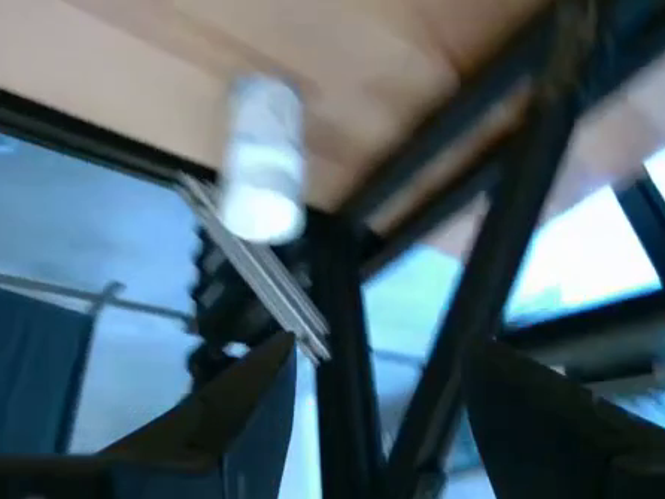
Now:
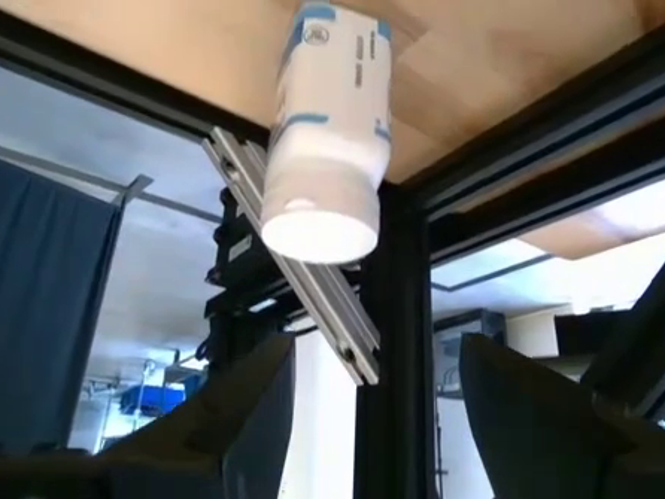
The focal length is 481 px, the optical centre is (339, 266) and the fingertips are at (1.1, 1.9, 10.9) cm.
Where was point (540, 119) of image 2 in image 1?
[409, 143]
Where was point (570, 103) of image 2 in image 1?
[425, 128]
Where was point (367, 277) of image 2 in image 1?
[316, 290]
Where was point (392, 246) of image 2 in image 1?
[329, 261]
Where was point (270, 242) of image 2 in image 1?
[232, 227]
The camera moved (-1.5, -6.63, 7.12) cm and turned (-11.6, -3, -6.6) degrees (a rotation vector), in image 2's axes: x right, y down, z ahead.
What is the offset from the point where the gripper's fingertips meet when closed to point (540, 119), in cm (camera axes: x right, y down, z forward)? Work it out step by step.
Same point in image 1: (409, 143)
Lens distortion: small
Corrected for the turn = (409, 143) rotated by (11.6, 3, 6.6) degrees = (462, 42)
Parallax in x = 462 - 540 = -78 px
Pixels from centre = 462 - 339 = 123 px
Depth = (focal length × move right - pixels from centre × move ahead) / parallax = (481 × (-1.5) - 123 × 7.12) / (-78) = (-721.5 - 875.76) / (-78) = -1597.26 / (-78) = 20.5 cm
Right of the camera = (x - centre x) × depth / focal length = (540 - 339) × 20.5 / 481 = 8.6 cm
Down from the camera = (y - centre y) × depth / focal length = (119 - 266) × 20.5 / 481 = -6.3 cm
From the fingertips = (right, down, depth) - fingertips = (8.6, -6.3, 20.5) - (1.1, 1.9, 10.9) = (7.5, -8.2, 9.6) cm
Is that point where the fingertips would close? no
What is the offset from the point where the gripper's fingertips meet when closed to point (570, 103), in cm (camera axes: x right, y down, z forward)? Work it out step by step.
Same point in image 1: (425, 128)
Lens distortion: small
Corrected for the turn = (425, 128) rotated by (11.6, 3, 6.6) degrees = (482, 26)
Parallax in x = 482 - 570 = -88 px
Pixels from centre = 482 - 339 = 143 px
Depth = (focal length × move right - pixels from centre × move ahead) / parallax = (481 × (-1.5) - 143 × 7.12) / (-88) = (-721.5 - 1018.16) / (-88) = -1739.66 / (-88) = 19.8 cm
Right of the camera = (x - centre x) × depth / focal length = (570 - 339) × 19.8 / 481 = 9.5 cm
Down from the camera = (y - centre y) × depth / focal length = (103 - 266) × 19.8 / 481 = -6.7 cm
From the fingertips = (right, down, depth) - fingertips = (9.5, -6.7, 19.8) - (1.1, 1.9, 10.9) = (8.4, -8.6, 8.9) cm
Is that point where the fingertips would close? no
